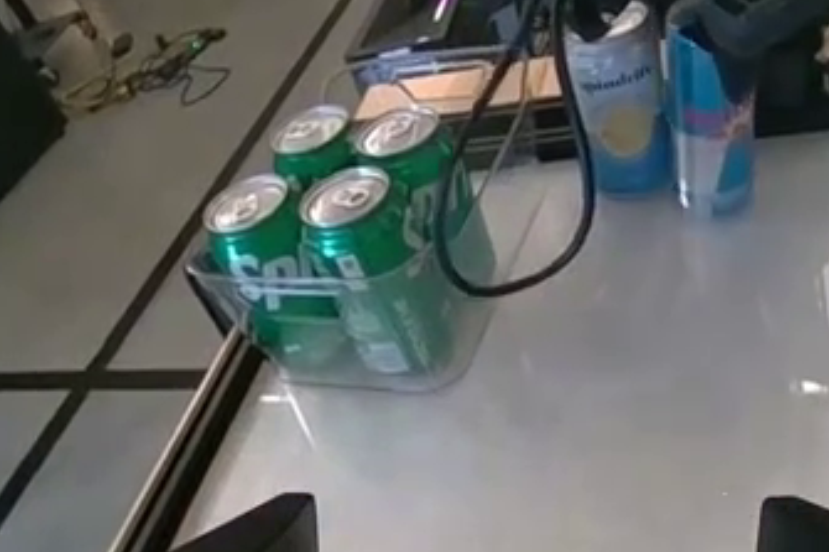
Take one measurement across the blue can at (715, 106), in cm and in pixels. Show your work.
Real size ≈ 5.3 cm
Edges: (668, 108), (753, 105)
Apparent size = √((753 − 668)² + (108 − 105)²) = 85 px
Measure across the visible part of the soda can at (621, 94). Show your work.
Real size ≈ 11.9 cm
Edges: (609, 29), (641, 191)
Apparent size = √((641 − 609)² + (191 − 29)²) = 165 px
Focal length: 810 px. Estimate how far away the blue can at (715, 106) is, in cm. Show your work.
Depth = focal length × real size / apparent size = 810 × 5.3 / 85 = 50.5 cm
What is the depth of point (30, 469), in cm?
203.8
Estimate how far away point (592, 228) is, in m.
0.586
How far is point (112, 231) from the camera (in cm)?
277.6
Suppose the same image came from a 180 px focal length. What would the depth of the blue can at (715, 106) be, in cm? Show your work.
Depth = focal length × real size / apparent size = 180 × 5.3 / 85 = 11.2 cm
